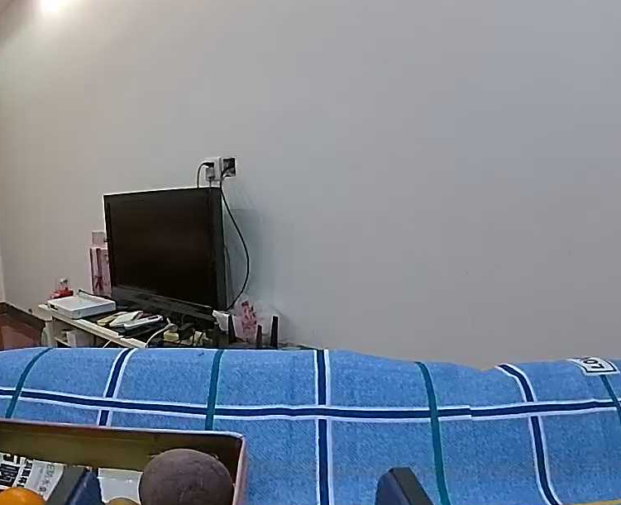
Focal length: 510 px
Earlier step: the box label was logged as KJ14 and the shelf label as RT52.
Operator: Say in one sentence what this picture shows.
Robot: It shows a room with a switched-off television by a bare wall, seen over a checked fabric surface with an open box of round items in front.
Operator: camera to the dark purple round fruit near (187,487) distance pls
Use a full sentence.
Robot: Along the camera's viewing axis, the dark purple round fruit near (187,487) is 23.4 centimeters out.
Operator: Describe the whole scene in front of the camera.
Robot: A blue plaid cloth stretches across the foreground, with an open box holding a dark round object and a small orange one at the lower left. Behind it, a black flat-screen TV stands on a cluttered low stand against a plain pale wall. Cables run from the TV area up to wall sockets.
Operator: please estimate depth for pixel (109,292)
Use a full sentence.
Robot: The distance between the lens and pixel (109,292) is 232.2 centimeters.
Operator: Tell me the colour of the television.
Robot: The television is black.
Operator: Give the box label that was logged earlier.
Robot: KJ14
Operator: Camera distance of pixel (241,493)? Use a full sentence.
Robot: The image puts pixel (241,493) at a depth of 23.2 centimeters.
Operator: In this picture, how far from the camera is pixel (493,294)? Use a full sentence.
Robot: The distance from the camera to pixel (493,294) is 129.4 centimeters.
